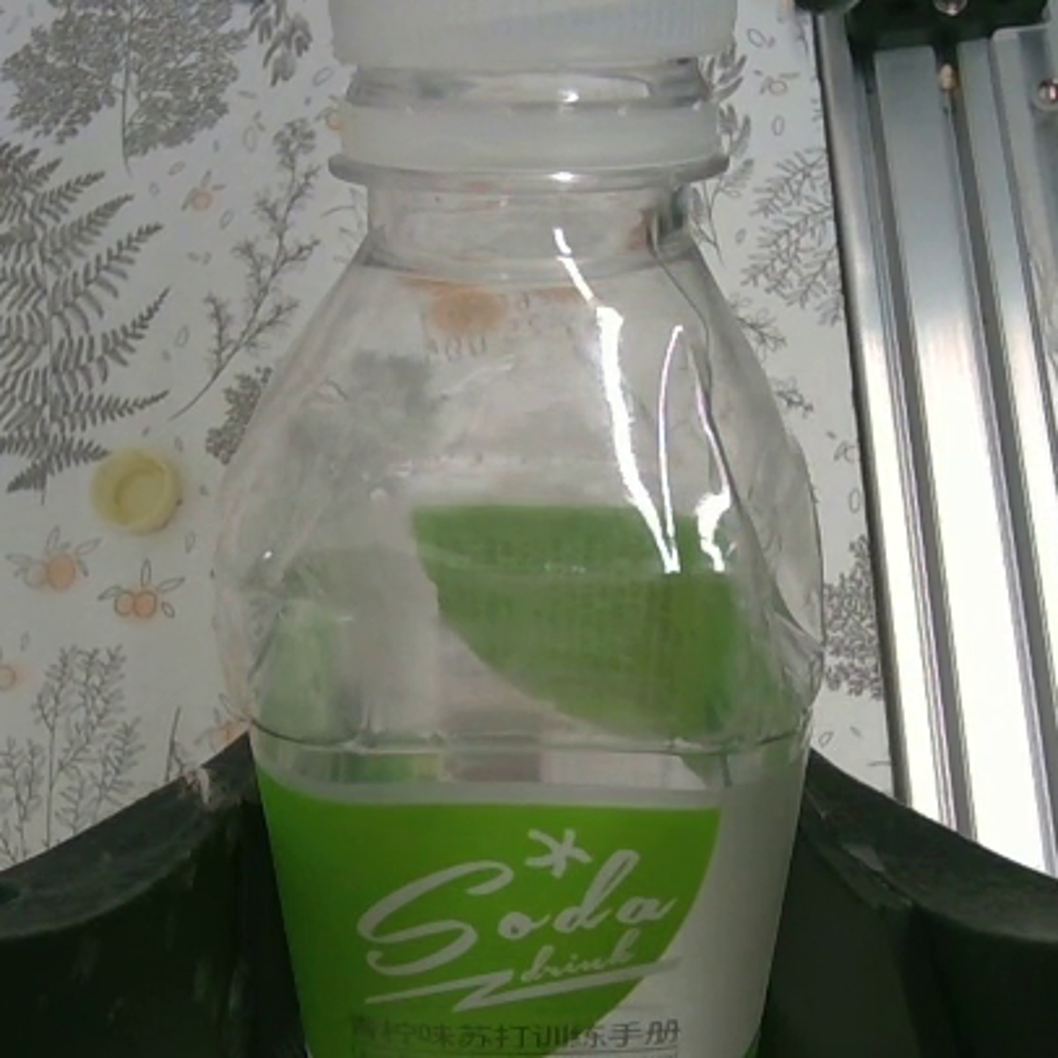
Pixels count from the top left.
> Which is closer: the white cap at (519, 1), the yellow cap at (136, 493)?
It looks like the white cap is nearer.
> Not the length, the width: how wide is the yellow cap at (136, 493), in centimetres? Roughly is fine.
3 cm
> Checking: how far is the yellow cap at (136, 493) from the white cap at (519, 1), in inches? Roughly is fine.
I'd say 13 in.
